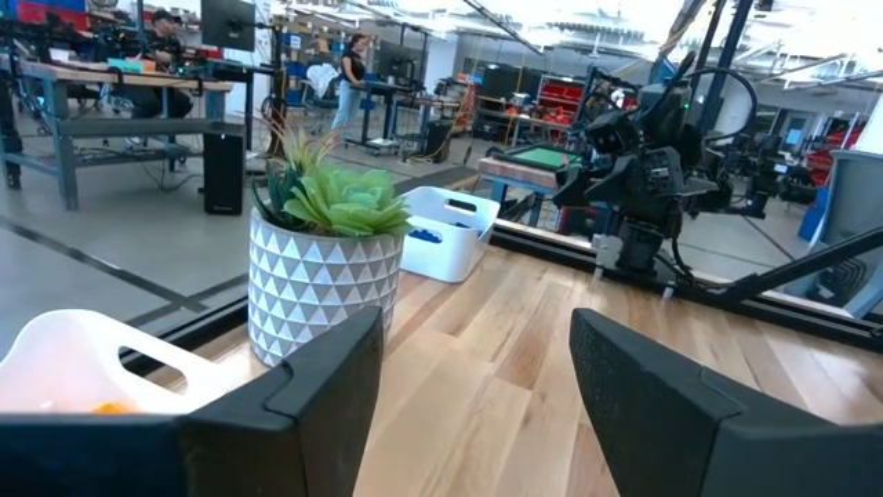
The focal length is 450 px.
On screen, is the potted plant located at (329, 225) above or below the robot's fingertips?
above
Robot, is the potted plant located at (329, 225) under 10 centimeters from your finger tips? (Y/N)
N
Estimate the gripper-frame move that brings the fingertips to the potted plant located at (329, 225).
left by 9.8 centimeters; down by 4.0 centimeters; forward by 22.6 centimeters
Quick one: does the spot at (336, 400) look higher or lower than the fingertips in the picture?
lower
